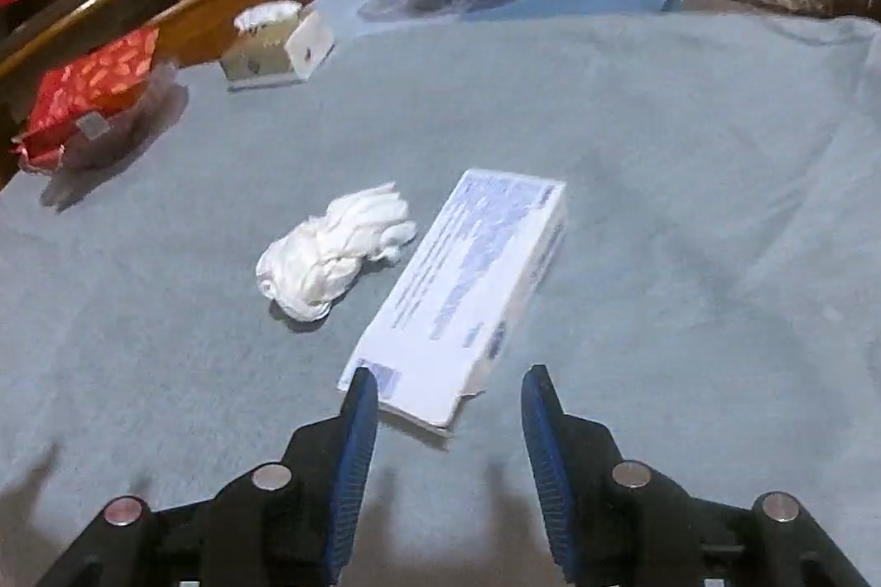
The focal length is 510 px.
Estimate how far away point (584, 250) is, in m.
0.26
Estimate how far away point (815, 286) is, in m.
0.20
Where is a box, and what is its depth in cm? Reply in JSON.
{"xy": [432, 344], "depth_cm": 20.5}
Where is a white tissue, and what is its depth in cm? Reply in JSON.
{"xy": [304, 270], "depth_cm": 25.7}
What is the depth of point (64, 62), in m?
1.14
